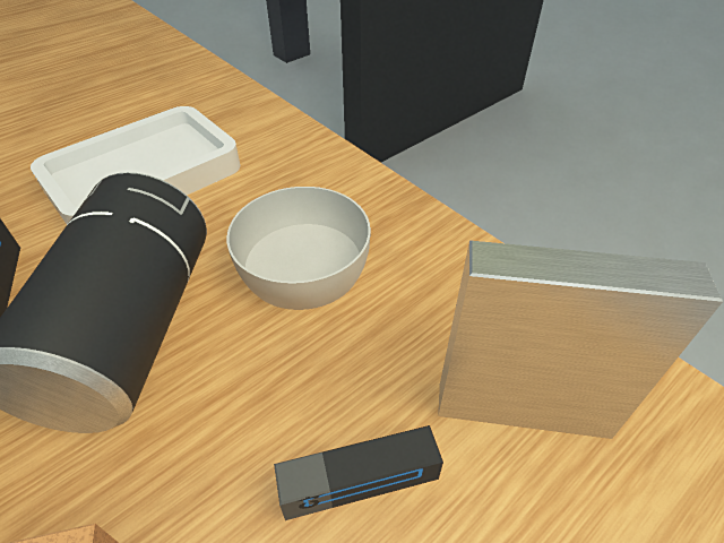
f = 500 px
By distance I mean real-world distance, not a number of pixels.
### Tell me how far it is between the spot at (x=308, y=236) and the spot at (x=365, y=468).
163mm

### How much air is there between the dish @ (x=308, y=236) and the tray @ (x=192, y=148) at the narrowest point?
70mm

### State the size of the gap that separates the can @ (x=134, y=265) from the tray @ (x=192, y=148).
28mm

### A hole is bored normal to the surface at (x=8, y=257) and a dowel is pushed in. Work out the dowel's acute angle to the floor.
0°

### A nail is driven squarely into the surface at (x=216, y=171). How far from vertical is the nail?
90°

